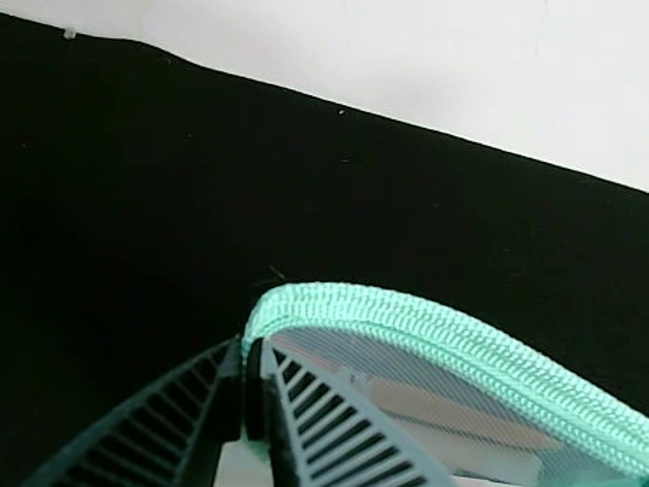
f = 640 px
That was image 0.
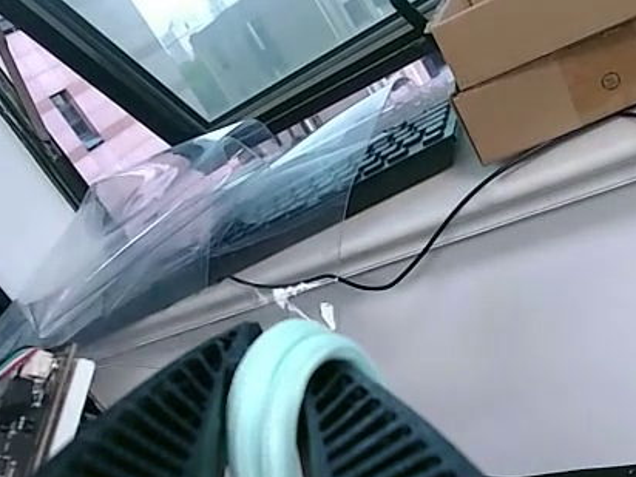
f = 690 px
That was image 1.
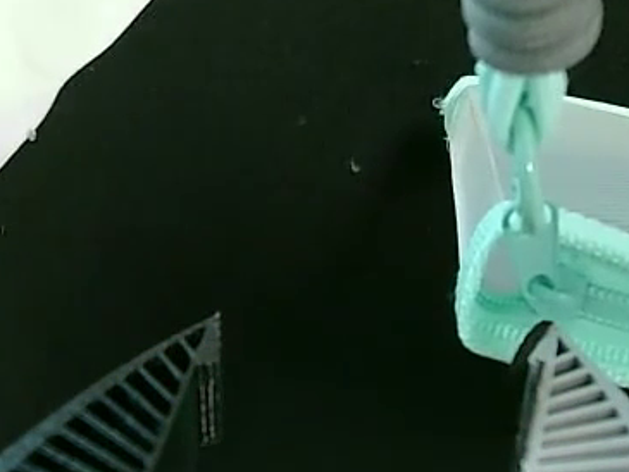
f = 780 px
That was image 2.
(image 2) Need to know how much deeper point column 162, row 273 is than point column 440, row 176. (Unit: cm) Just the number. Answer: 8
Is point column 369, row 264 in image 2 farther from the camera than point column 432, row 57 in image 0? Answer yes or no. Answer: yes
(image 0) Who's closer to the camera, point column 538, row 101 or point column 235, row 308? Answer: point column 235, row 308
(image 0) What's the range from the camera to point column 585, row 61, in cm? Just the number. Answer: 31
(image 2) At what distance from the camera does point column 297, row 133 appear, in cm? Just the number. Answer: 41
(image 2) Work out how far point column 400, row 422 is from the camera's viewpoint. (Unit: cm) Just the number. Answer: 36
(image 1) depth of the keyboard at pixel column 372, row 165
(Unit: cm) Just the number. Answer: 48
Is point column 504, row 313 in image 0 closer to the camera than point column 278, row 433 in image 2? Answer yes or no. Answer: yes
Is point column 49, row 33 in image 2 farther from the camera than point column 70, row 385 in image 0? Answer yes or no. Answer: yes
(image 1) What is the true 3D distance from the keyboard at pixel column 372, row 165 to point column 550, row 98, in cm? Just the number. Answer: 14
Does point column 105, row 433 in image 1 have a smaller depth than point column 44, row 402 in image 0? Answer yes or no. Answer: yes
